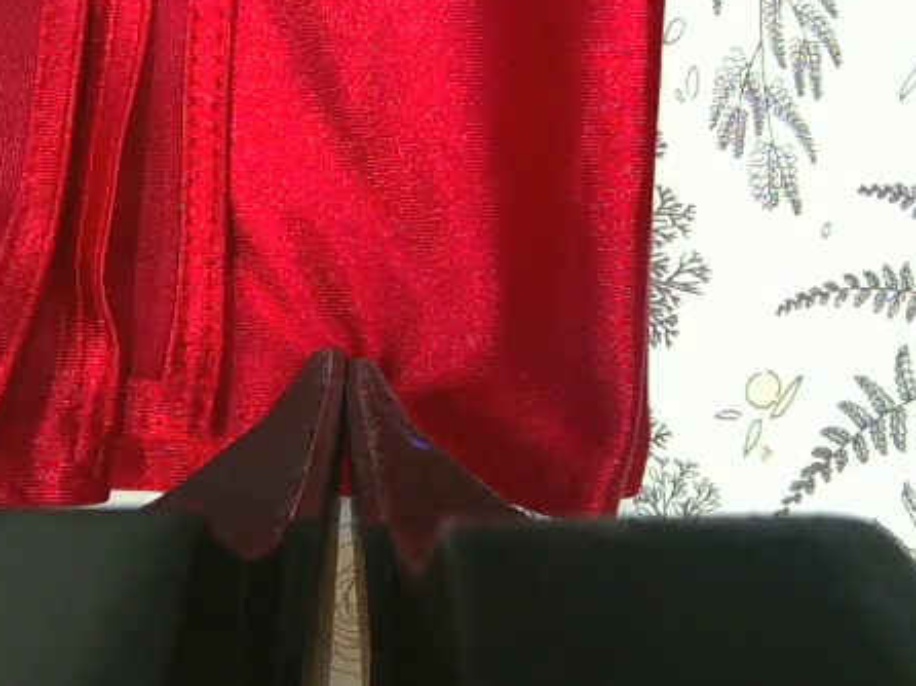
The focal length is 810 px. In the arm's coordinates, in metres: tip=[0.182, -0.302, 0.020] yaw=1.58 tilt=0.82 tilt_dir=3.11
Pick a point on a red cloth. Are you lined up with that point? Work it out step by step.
Red cloth: at (146, 89)
Where the gripper would land, going straight down: (343, 373)
Gap right in the picture: about -0.036 m
Gap up in the picture: about 0.050 m
Picture right, in the arm's axes = (cos(yaw), sin(yaw)) = (cos(1.58), sin(1.58)) = (-0.009, 1.000)
Picture up, in the arm's axes = (-sin(yaw), cos(yaw)) = (-1.000, -0.009)
Move = gap right * picture right + gap up * picture up = -0.036 * (-0.009, 1.000) + 0.050 * (-1.000, -0.009) = (-0.050, -0.036) m
Goal = tip + move = (0.182, -0.302) + (-0.050, -0.036) = (0.132, -0.338) m
Distance to move = sqrt((-0.050)^2 + (-0.036)^2) = 0.062 m
Lined up (within 0.02 m)? 0.062 >= 0.02, so no
